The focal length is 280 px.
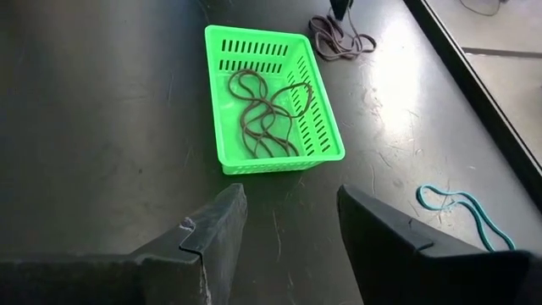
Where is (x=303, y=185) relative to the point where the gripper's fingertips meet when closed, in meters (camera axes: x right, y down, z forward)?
(0.024, 0.015, 0.180)

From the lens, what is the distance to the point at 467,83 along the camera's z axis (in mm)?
448

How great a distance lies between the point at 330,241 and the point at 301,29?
0.971 ft

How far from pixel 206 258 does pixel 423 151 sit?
1.235 feet

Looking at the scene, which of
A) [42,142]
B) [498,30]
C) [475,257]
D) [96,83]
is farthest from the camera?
[498,30]

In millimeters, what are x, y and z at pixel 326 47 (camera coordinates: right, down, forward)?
(80, -155, 398)

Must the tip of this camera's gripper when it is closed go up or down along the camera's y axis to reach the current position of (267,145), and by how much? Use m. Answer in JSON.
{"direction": "up", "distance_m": 0.027}

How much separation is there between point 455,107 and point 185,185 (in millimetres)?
416

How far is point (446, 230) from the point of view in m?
0.320

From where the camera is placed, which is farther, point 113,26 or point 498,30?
point 498,30

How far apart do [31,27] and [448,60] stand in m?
0.583

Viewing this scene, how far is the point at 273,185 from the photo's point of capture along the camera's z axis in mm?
279

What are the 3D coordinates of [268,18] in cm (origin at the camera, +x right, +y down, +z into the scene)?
(-0.4, -19.1, 38.7)

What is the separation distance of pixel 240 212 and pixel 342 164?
24.3 cm

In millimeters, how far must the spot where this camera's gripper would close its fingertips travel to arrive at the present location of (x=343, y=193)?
19

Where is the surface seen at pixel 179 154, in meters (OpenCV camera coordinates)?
(-0.088, 0.001, 0.265)

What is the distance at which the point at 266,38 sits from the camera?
295mm

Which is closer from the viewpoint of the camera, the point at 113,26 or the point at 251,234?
the point at 251,234

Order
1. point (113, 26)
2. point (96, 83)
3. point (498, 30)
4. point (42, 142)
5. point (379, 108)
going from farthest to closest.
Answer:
point (498, 30)
point (379, 108)
point (113, 26)
point (96, 83)
point (42, 142)

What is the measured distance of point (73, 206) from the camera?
0.221 m

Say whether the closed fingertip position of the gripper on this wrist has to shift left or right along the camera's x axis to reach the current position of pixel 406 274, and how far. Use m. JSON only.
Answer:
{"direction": "right", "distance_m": 0.020}

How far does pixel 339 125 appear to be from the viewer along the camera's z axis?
13.39 inches

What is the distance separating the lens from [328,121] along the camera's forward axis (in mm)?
268

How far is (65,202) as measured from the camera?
0.723ft

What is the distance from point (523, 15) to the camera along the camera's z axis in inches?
109.43

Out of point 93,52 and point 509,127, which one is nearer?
point 93,52

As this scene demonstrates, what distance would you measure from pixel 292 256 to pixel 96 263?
241mm
